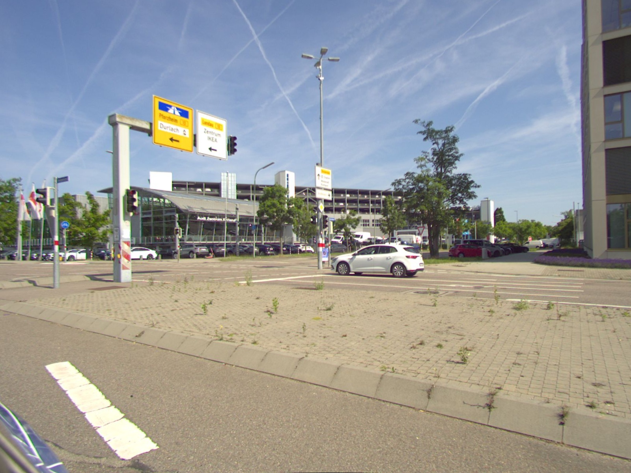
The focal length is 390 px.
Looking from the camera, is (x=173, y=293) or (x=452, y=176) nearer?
(x=173, y=293)

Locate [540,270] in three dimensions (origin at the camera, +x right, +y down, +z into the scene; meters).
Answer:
(12.75, 1.87, 21.68)

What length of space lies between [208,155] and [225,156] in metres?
0.90

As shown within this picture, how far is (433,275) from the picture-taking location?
51.6ft

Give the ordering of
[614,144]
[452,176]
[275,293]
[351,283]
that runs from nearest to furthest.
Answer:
[275,293], [351,283], [614,144], [452,176]

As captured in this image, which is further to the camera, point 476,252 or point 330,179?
point 476,252

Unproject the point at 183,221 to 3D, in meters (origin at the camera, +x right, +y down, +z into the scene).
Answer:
(-19.75, -2.15, 60.36)

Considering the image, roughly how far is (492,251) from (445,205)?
43.8 ft

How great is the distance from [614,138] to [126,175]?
28.6 metres

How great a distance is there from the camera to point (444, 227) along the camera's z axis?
32244 millimetres

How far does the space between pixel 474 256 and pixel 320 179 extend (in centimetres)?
2054

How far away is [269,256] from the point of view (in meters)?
43.7

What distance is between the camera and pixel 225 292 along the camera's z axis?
980cm

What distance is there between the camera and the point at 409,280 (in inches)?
599

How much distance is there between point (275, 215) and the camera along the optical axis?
42.1 metres

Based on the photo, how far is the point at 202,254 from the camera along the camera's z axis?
1680 inches

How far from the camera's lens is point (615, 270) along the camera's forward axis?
65.8 feet

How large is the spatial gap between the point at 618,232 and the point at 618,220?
774 mm

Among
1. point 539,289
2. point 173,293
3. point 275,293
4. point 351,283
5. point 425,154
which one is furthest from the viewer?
point 425,154

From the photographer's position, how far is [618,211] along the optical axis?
81.6 ft

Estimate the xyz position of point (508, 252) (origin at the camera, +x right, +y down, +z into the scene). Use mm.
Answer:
(23295, 1799, 46216)

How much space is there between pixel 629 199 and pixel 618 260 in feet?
17.2

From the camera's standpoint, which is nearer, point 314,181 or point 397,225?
point 314,181
